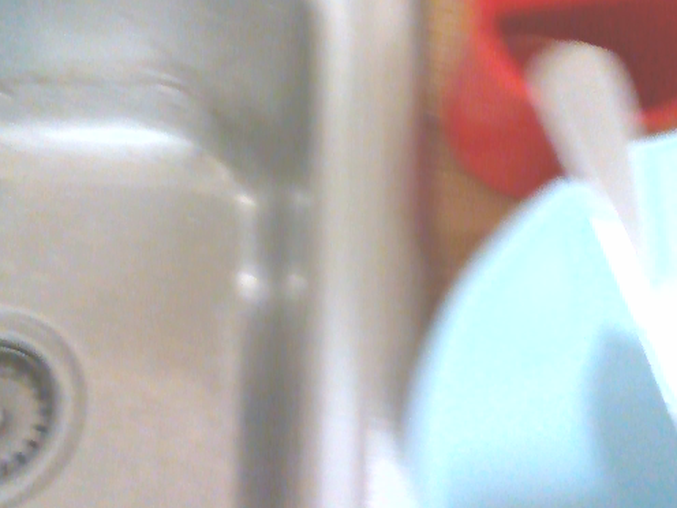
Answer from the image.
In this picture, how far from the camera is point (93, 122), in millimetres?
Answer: 496 mm
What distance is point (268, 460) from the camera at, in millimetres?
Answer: 461 mm
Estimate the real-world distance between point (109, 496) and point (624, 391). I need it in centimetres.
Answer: 30 cm
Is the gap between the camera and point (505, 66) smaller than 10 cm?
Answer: Nope
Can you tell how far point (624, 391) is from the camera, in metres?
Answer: 0.26 m
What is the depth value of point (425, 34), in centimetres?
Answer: 35 cm
